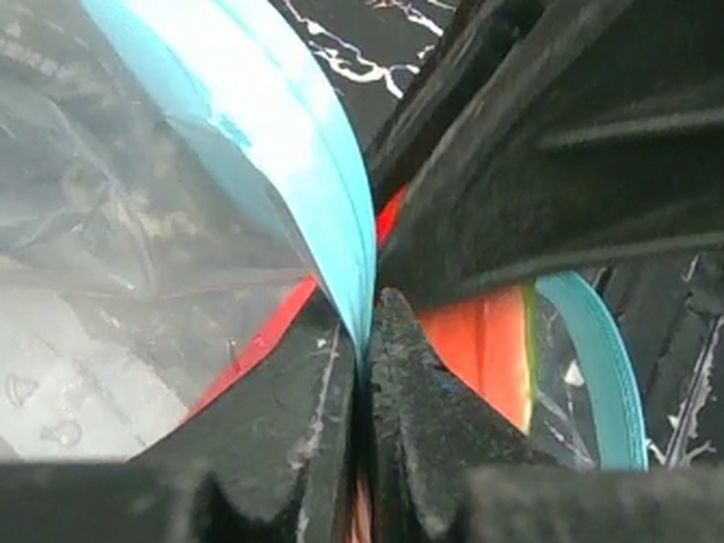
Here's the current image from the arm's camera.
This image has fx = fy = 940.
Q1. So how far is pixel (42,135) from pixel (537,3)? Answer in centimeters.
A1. 9.4 cm

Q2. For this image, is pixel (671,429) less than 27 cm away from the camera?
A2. no

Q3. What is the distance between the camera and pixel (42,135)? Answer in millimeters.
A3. 175 mm

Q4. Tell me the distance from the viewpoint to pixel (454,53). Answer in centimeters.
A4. 15.7 cm

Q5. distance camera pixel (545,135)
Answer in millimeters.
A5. 147 mm

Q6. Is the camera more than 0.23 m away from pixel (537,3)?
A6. no

